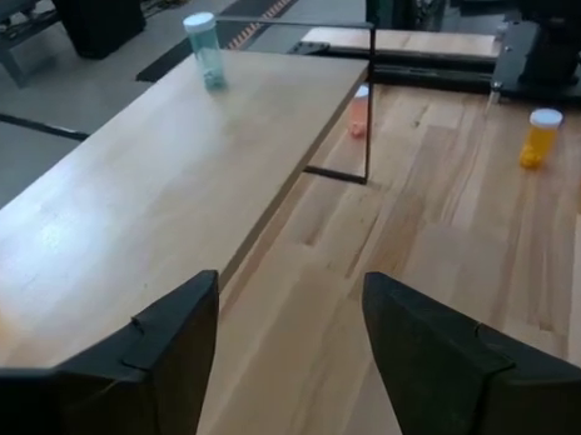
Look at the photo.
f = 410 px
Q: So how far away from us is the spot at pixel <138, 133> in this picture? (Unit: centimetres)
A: about 34 centimetres
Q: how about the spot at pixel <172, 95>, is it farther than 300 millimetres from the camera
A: yep
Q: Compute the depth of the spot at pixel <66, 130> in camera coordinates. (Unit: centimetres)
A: about 235 centimetres
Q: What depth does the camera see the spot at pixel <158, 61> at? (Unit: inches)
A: about 112 inches
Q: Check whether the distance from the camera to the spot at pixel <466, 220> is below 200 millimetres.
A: nope
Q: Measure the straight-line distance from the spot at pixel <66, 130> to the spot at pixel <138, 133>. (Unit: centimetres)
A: about 239 centimetres
